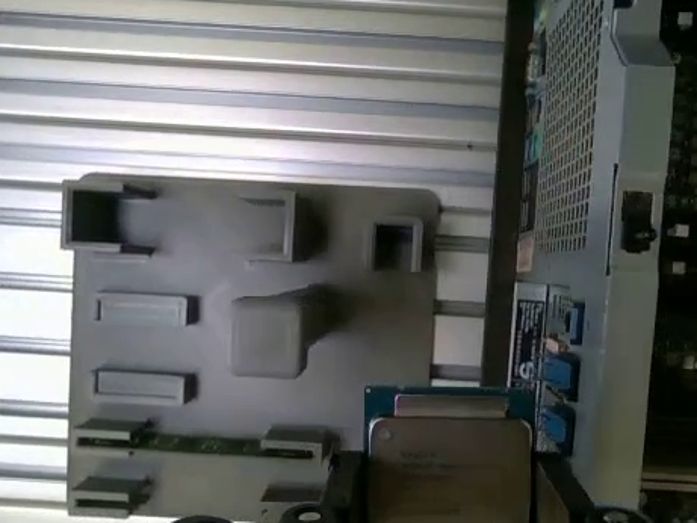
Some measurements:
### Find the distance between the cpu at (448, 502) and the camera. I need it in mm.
151

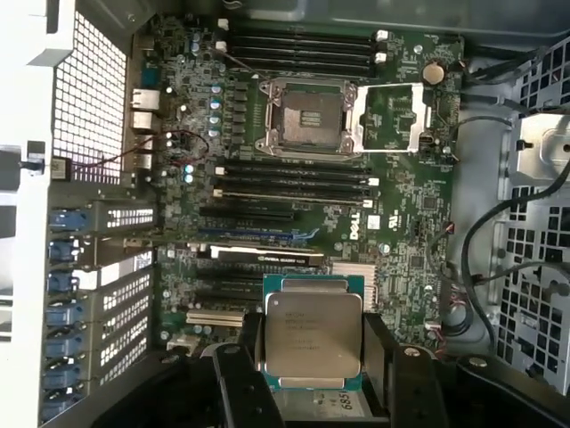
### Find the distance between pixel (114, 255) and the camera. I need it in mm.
263

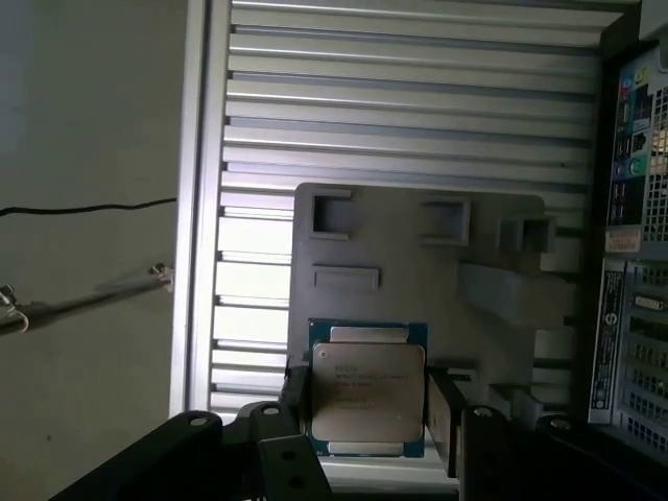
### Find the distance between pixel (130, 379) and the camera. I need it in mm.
1223

